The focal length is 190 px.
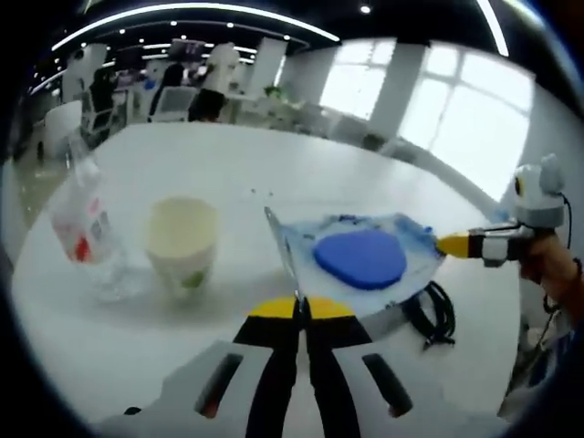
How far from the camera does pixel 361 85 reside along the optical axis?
2820 mm

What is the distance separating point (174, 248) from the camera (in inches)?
4.38

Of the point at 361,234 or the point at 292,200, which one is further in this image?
the point at 292,200

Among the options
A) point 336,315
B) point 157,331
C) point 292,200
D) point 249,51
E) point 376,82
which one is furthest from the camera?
point 249,51

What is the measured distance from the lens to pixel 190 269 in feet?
0.393

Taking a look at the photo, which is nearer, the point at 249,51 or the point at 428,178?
the point at 428,178

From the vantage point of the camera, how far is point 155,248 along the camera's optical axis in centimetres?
10.4

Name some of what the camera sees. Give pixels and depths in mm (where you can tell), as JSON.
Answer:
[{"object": "white table", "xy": [229, 172], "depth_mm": 378}, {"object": "clear bottle", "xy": [88, 224]}]

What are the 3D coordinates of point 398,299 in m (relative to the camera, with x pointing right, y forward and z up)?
(0.086, 0.140, -0.074)

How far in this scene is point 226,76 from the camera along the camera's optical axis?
179.0 centimetres

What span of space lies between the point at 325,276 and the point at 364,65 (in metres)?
3.949

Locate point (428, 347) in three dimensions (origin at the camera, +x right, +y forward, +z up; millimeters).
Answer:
(163, 159, -168)

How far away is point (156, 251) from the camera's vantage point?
0.103 meters

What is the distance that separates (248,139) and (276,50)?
5411mm

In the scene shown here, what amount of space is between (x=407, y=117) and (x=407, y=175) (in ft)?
6.245

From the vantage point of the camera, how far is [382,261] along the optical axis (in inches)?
6.73

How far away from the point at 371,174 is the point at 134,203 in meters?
0.712

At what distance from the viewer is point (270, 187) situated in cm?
37.4
